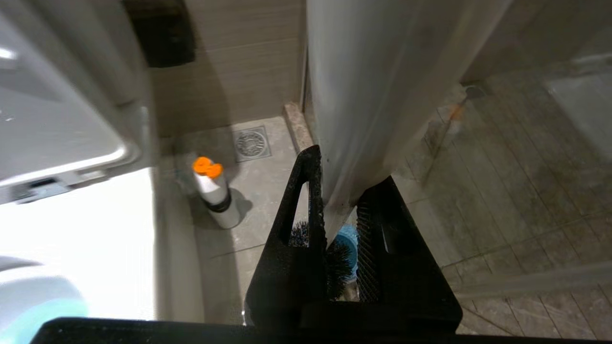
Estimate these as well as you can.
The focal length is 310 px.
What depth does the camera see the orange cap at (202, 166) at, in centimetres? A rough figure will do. 54 centimetres
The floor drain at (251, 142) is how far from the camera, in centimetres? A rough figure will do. 87 centimetres
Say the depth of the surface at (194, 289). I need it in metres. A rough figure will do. 0.64 metres
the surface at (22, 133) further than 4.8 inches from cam yes
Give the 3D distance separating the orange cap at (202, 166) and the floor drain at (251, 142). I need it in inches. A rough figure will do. 13 inches
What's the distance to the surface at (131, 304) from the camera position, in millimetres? 309 millimetres
